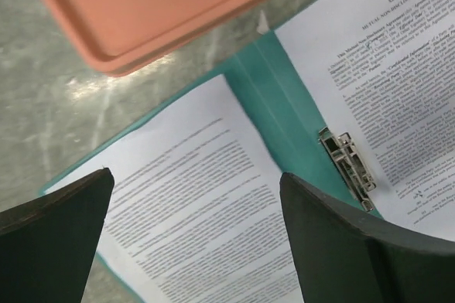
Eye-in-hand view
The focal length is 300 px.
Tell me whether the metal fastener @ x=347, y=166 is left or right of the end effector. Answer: right
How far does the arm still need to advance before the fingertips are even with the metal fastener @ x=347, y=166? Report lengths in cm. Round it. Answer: 9 cm
